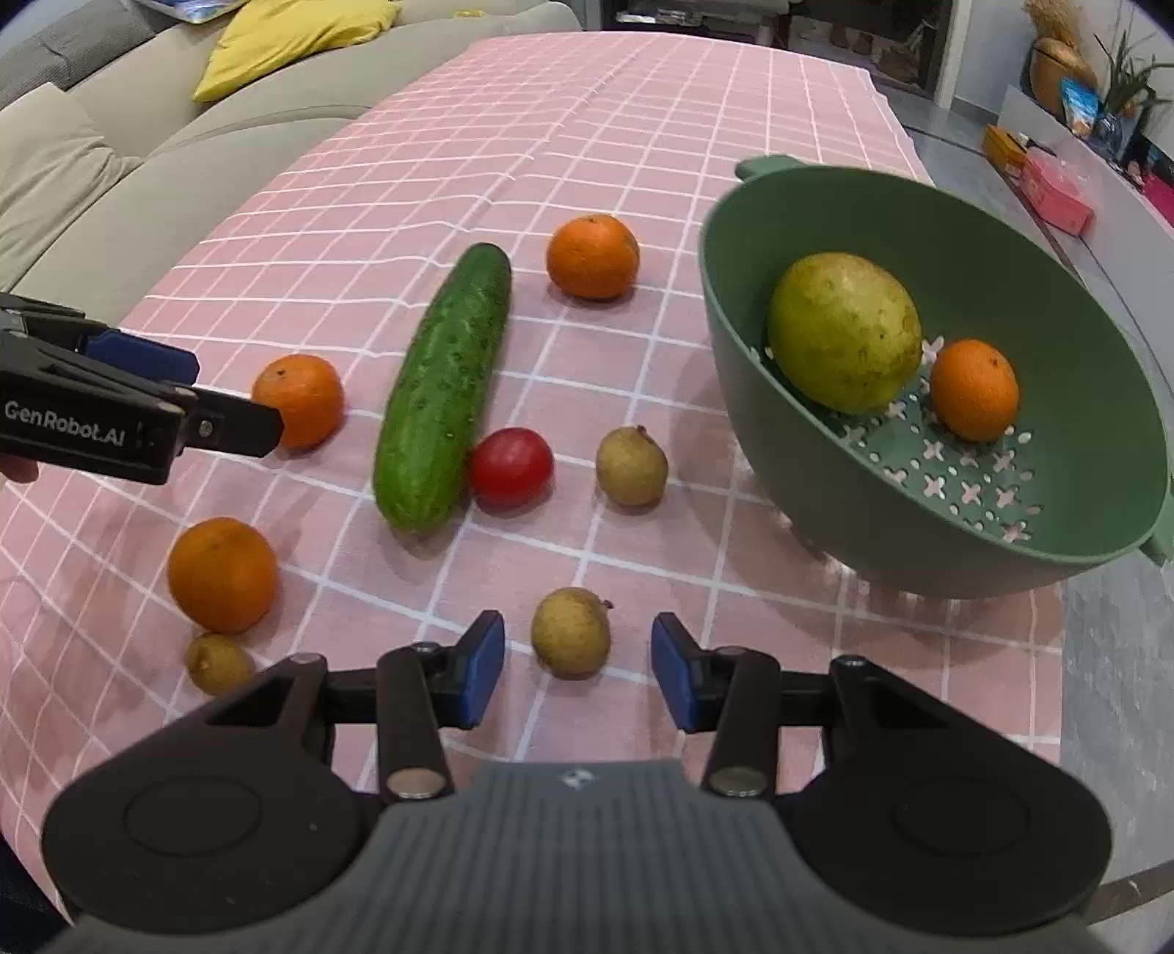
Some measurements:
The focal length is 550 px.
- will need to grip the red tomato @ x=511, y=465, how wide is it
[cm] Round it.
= 3
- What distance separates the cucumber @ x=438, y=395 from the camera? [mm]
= 194
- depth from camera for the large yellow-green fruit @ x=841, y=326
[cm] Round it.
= 18
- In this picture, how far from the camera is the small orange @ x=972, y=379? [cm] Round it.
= 19
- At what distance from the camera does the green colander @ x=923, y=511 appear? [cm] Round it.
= 11
